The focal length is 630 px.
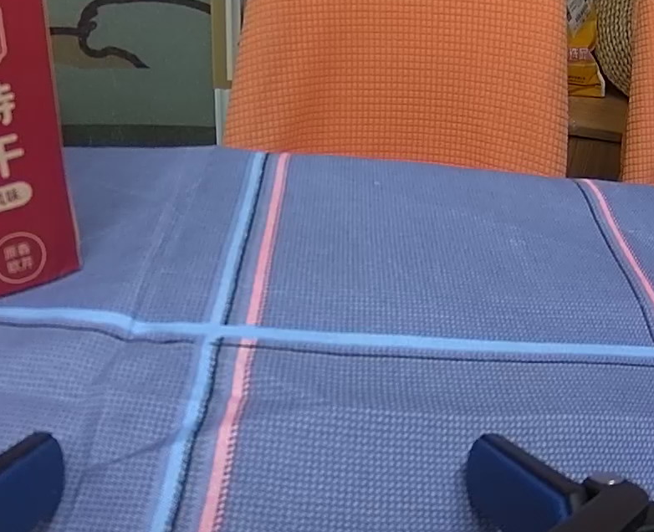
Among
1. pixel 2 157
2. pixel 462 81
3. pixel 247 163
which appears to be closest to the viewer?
pixel 2 157

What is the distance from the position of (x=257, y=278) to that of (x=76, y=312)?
6.1 centimetres

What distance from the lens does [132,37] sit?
116.7cm

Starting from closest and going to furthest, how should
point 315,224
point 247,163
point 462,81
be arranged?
point 315,224 → point 247,163 → point 462,81

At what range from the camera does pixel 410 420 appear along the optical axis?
0.533ft

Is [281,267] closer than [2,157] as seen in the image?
No

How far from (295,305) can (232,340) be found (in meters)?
0.025

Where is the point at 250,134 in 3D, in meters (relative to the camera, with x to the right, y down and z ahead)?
(-0.083, -0.146, 0.676)

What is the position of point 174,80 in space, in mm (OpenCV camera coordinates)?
(-307, -382, 1209)

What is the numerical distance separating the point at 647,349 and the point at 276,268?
132mm

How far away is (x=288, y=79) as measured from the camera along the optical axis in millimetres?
656

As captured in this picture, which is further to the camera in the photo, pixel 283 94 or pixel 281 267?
pixel 283 94

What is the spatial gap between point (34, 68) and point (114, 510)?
0.408ft

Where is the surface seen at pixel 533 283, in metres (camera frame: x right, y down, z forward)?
(0.075, 0.006, 0.216)

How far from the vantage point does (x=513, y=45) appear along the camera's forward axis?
603mm

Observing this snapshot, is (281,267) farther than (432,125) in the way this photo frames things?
No

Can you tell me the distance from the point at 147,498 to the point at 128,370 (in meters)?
0.044

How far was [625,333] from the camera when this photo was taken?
0.643ft

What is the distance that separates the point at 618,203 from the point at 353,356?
167 mm

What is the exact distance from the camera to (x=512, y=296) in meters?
0.208

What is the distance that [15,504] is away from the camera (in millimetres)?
104

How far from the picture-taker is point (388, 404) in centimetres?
16.7

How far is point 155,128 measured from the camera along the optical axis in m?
1.267
